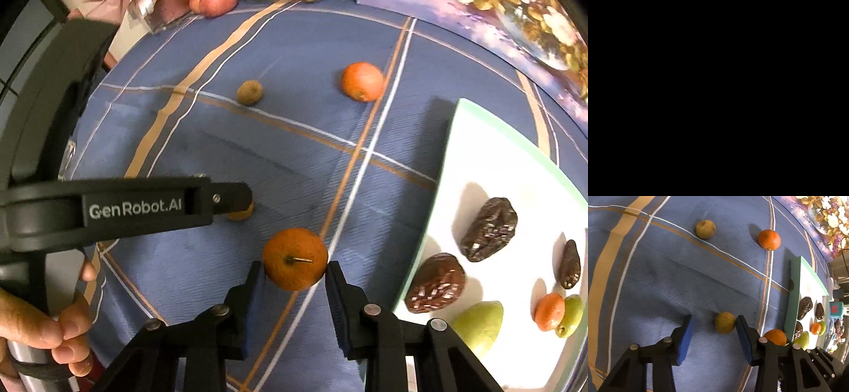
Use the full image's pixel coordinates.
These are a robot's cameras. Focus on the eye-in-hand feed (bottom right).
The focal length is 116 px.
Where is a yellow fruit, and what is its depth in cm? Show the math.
Location: (724, 322)
Endpoints: (724, 311), (724, 334)
Span in the image = 334 - 311 = 23 px
Physical span ≈ 2.4 cm
Distance from the camera = focal length * physical span / span in the image = 116 * 2.4 / 23 = 12.1 cm
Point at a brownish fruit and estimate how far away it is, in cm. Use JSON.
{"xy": [705, 229], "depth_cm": 12.6}
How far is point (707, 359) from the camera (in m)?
0.122
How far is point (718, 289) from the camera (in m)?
0.139
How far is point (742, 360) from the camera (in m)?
0.140
